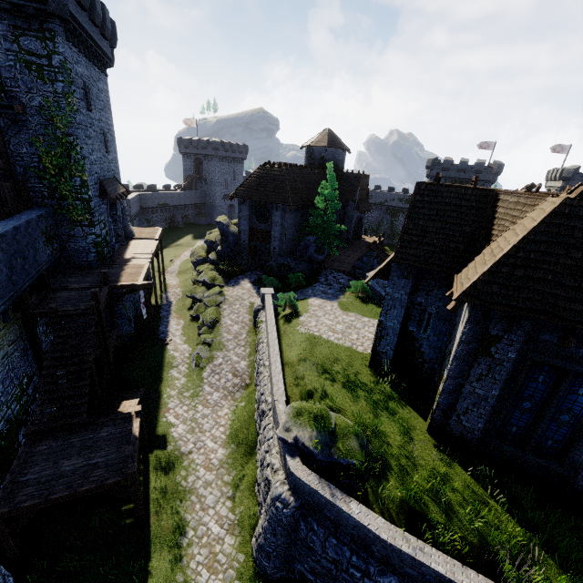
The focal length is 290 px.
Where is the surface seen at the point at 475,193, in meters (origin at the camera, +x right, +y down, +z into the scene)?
(7.59, -4.05, 12.05)

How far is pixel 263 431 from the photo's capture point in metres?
13.0

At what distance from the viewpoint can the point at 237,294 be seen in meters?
27.3

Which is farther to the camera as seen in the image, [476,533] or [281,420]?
[281,420]

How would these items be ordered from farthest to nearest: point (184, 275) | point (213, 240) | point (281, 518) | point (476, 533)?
point (184, 275), point (213, 240), point (281, 518), point (476, 533)

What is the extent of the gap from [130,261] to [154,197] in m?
38.0

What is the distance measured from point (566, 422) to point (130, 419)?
1624 cm

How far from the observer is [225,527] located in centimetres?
1206

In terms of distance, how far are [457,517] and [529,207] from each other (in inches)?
419

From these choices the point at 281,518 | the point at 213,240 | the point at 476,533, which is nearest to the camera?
the point at 476,533

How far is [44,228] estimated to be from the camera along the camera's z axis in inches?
669

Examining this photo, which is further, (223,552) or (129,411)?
(129,411)

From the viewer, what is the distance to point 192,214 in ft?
211

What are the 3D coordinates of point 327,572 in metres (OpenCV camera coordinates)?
(1.11, 8.70, 9.02)

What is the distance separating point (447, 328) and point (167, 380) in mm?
17045

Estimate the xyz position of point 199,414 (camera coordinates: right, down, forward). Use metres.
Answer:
(-5.33, 7.19, 16.97)

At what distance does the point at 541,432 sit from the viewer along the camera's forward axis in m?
9.70

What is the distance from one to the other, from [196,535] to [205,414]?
6.03 metres

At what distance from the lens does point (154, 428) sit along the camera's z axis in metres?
15.8

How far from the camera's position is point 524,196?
426 inches

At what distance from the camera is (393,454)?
34.2 feet

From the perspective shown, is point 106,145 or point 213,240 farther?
point 213,240

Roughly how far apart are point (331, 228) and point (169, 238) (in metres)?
36.7
